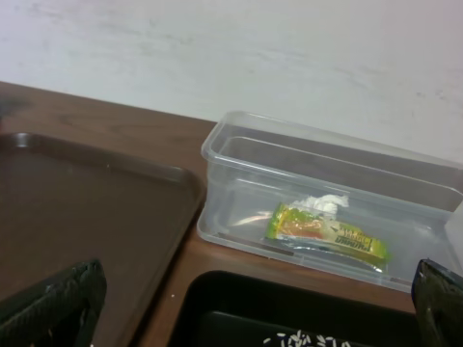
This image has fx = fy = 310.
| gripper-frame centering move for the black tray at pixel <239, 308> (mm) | left by 13 and down by 143 |
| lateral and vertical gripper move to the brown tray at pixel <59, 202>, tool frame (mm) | left by 216 and down by 101 |
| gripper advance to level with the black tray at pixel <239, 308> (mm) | 120 |
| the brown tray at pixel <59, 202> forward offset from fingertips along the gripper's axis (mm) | 223 |
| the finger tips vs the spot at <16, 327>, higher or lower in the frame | higher |
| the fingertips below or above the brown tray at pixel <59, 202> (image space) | below |
